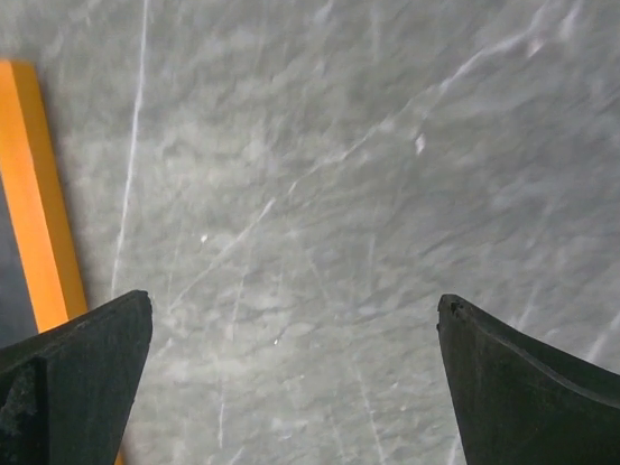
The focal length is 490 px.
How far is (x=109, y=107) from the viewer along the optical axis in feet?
0.88

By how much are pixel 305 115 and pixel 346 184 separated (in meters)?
0.04

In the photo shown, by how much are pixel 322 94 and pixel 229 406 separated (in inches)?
7.50

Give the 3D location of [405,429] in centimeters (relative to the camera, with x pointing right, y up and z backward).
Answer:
(5.6, -11.7, -28.5)

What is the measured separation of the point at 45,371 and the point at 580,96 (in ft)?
0.85

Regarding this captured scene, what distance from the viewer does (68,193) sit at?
281mm

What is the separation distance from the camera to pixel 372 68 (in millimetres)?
253

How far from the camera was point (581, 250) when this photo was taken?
0.846 ft

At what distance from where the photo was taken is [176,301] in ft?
0.94

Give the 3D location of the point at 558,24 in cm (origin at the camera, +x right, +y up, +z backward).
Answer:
(12.3, 10.3, -24.0)

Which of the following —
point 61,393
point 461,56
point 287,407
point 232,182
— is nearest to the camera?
point 61,393

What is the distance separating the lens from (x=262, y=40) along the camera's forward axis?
256 millimetres

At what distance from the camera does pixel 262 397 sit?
0.29 meters

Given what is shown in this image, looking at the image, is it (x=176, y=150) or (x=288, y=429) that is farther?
(x=288, y=429)

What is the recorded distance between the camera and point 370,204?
265 millimetres

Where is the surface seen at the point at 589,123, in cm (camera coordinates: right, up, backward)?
(14.2, 5.5, -24.7)

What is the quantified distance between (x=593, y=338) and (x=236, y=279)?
202mm

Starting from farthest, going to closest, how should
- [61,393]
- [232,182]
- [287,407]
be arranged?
[287,407] > [232,182] > [61,393]

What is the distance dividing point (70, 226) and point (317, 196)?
0.15 m

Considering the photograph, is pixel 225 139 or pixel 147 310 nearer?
pixel 147 310

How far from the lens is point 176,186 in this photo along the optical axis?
27.4 cm

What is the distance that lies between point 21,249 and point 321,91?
18.7cm
